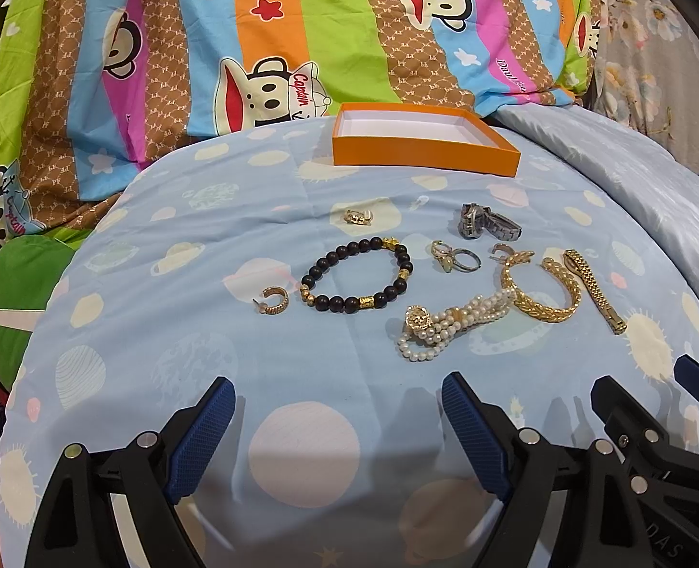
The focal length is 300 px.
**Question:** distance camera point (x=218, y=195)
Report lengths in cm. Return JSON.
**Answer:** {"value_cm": 26.1}

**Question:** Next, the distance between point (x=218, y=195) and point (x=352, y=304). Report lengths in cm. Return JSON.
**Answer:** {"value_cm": 19.3}

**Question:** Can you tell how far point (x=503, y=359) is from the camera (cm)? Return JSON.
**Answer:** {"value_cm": 13.3}

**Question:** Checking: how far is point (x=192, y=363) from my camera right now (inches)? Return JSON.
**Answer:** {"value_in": 5.4}

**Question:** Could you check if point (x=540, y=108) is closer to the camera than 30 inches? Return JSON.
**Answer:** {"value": true}

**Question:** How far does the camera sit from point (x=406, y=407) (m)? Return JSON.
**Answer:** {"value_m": 0.121}

